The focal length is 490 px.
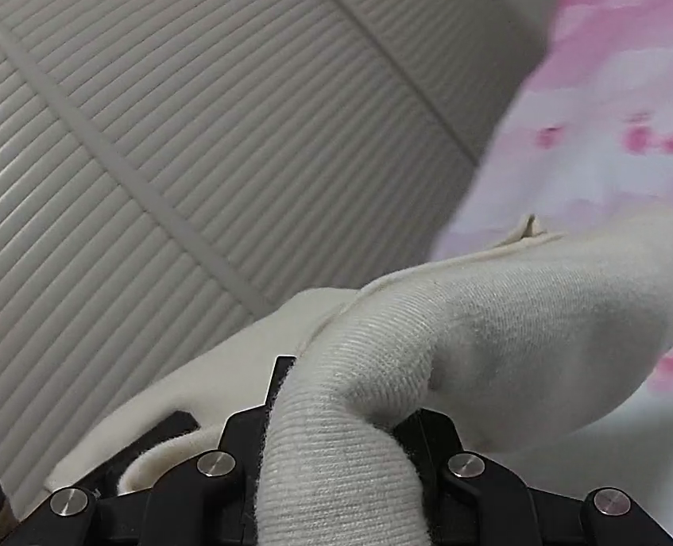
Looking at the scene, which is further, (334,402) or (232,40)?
(232,40)

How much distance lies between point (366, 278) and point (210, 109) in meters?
0.594

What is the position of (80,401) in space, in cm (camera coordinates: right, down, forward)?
(-51.5, 26.9, 87.3)

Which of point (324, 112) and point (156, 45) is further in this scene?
point (324, 112)

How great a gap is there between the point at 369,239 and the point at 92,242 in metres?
0.719

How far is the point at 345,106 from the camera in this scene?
134.5 cm

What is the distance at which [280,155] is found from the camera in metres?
1.216

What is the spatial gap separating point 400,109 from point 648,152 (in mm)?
1066

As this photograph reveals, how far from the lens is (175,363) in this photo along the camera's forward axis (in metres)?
0.999

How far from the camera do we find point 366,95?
4.573 ft

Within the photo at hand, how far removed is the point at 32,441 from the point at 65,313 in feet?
0.909

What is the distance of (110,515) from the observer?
0.070 meters

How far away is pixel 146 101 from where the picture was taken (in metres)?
1.038

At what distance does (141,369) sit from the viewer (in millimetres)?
956

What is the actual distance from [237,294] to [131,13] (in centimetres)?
76.0

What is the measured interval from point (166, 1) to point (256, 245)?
2.280 feet

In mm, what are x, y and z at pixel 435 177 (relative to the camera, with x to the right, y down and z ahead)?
(309, -297, 1493)

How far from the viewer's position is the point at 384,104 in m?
1.426

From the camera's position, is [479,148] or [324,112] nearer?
[324,112]

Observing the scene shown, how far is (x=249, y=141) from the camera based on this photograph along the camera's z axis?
1.172 m

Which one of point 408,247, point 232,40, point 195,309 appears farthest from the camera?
point 408,247

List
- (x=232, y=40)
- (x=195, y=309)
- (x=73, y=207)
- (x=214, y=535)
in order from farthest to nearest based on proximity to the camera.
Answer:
(x=232, y=40) > (x=195, y=309) > (x=73, y=207) > (x=214, y=535)

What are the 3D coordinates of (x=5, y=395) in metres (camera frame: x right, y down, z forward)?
(-0.650, 0.254, 0.788)
